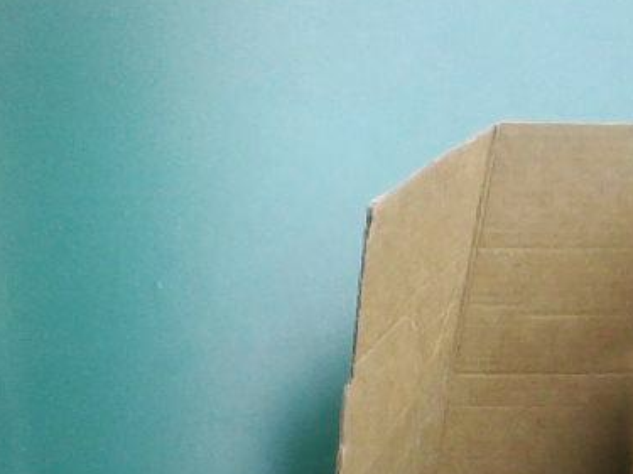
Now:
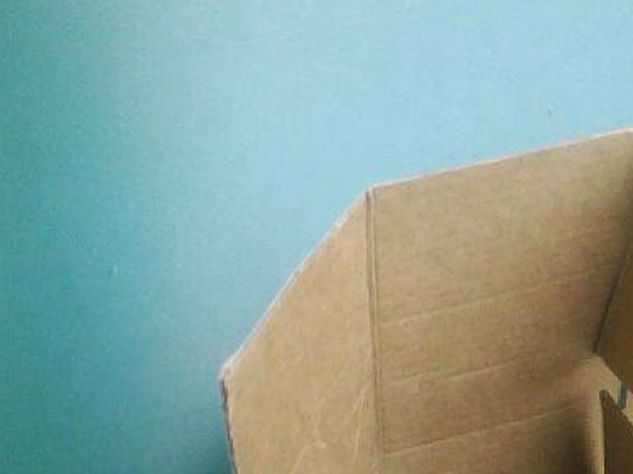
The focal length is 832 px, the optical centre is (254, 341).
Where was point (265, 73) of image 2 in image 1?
[309, 113]
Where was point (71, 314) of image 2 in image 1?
[117, 317]
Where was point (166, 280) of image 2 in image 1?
[204, 293]
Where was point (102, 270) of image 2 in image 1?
[147, 280]
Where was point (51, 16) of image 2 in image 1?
[120, 51]
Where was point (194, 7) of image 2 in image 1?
[249, 51]
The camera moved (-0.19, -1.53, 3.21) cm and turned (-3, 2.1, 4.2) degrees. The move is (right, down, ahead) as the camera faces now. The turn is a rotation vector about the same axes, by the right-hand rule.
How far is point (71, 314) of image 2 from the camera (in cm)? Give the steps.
Match in image 1: (117, 317)
Lens distortion: small
With the camera's turn undone = (117, 317) rotated by (3, -2.1, -4.2) degrees = (82, 284)
Shift in y = 284 − 314 = -30 px
Pixels from centre = 284 − 341 = -57 px
Depth = (focal length × move down − pixels from centre × move ahead) ÷ shift = (832 × (-1.53) − (-57) × 3.21) ÷ (-30) = (-1272.96 − (-182.97)) ÷ (-30) = -1089.99 ÷ (-30) = 36.3 cm
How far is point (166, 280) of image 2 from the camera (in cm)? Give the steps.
Match in image 1: (204, 293)
Lens distortion: small
With the camera's turn undone = (204, 293) rotated by (3, -2.1, -4.2) degrees = (168, 254)
Shift in y = 254 − 280 = -26 px
Pixels from centre = 254 − 341 = -87 px
Depth = (focal length × move down − pixels from centre × move ahead) ÷ shift = (832 × (-1.53) − (-87) × 3.21) ÷ (-26) = (-1272.96 − (-279.27)) ÷ (-26) = -993.69 ÷ (-26) = 38.2 cm
